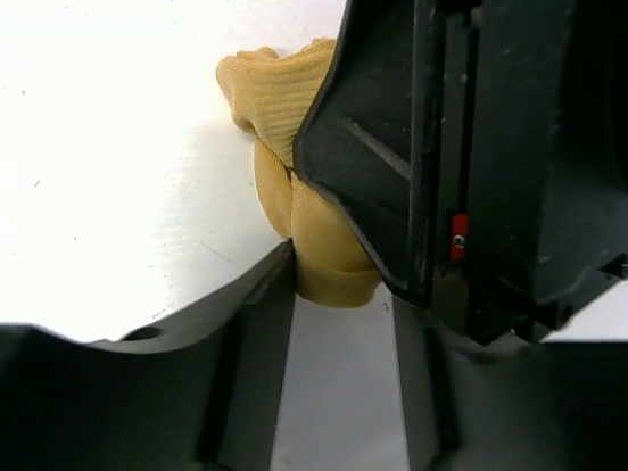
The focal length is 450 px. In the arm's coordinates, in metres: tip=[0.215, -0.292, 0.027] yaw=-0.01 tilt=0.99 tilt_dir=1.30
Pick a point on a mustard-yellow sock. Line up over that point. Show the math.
Mustard-yellow sock: at (269, 89)
Going straight down, the gripper lands at: (344, 253)
Error right in the image ≈ -0.028 m
Error up in the image ≈ 0.050 m
Image right, in the arm's axes = (cos(yaw), sin(yaw)) = (cos(-0.01), sin(-0.01)) = (1.000, -0.010)
Image up, in the arm's axes = (-sin(yaw), cos(yaw)) = (0.010, 1.000)
Move = error right × image right + error up × image up = -0.028 × (1.000, -0.010) + 0.050 × (0.010, 1.000) = (-0.028, 0.050) m
New position = tip + move = (0.215, -0.292) + (-0.028, 0.050) = (0.187, -0.242) m
Length of the move = √((-0.028)² + 0.050²) = 0.057 m
Lined up before moving (within 0.02 m)? 0.057 ≥ 0.02, so no
